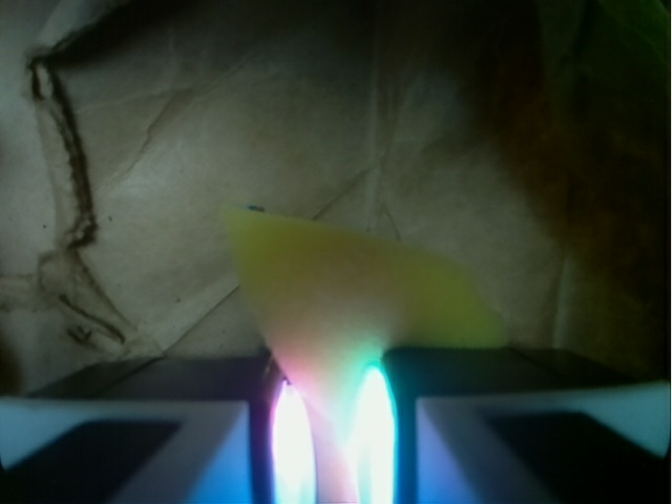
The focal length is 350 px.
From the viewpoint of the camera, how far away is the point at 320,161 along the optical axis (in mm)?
64

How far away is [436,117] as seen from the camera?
66mm

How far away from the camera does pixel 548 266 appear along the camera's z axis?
0.067 m

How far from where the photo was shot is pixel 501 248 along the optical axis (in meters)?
0.068

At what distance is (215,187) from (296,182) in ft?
0.047

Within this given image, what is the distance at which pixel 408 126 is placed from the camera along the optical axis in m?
0.066

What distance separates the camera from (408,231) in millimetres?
68

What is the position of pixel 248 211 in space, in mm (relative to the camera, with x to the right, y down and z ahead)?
(-13, -8, 62)

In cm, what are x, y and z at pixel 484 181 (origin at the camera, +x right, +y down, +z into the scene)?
(3.3, -1.5, 6.8)

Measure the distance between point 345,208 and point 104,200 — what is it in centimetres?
4.2

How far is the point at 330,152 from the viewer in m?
0.064

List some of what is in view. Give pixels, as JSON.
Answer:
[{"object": "green sponge", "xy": [357, 289]}]

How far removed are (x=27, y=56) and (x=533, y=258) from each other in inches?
3.90

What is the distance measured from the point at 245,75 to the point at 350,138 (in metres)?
0.022

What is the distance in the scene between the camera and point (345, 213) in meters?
0.065
